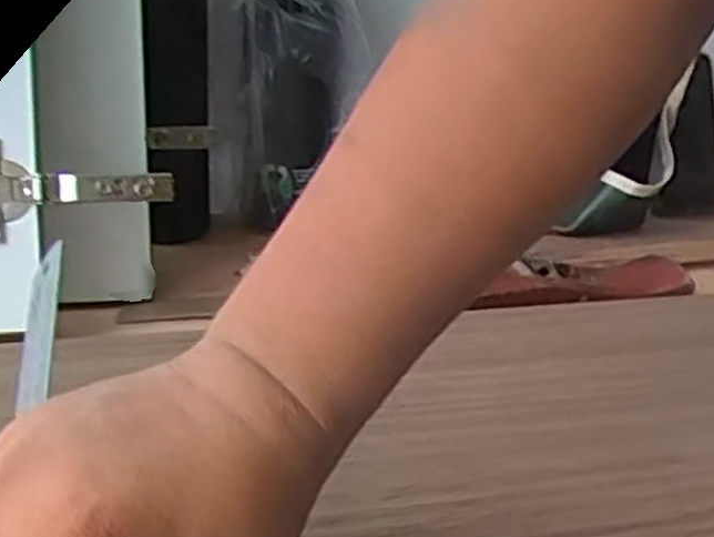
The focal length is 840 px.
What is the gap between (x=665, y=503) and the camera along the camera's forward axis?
37.0cm

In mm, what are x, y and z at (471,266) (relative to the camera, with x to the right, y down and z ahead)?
(36, -1, 263)

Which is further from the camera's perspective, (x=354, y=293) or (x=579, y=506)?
(x=579, y=506)

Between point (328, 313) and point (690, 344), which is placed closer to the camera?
point (328, 313)

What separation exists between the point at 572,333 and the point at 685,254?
0.740ft

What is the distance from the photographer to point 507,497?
0.368 metres

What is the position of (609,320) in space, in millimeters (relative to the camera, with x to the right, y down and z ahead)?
(164, 33, 547)

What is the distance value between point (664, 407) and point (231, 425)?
295mm

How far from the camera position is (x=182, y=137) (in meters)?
0.619

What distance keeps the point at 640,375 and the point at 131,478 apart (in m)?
0.348

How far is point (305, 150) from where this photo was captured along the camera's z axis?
0.745 metres

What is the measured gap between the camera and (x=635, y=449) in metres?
0.409

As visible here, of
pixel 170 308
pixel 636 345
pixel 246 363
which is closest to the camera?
pixel 246 363

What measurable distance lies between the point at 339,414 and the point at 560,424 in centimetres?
21.4

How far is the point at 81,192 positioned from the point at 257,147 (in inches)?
10.69

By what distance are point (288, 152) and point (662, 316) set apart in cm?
35.1

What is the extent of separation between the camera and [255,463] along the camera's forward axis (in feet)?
0.734

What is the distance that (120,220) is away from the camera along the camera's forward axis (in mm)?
516

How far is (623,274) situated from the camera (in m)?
0.608

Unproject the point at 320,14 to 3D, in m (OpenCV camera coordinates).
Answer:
(-0.029, -0.200, 0.660)

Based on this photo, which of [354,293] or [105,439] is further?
[354,293]

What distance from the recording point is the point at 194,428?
0.226 metres

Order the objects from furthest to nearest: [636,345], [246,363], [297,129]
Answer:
[297,129]
[636,345]
[246,363]
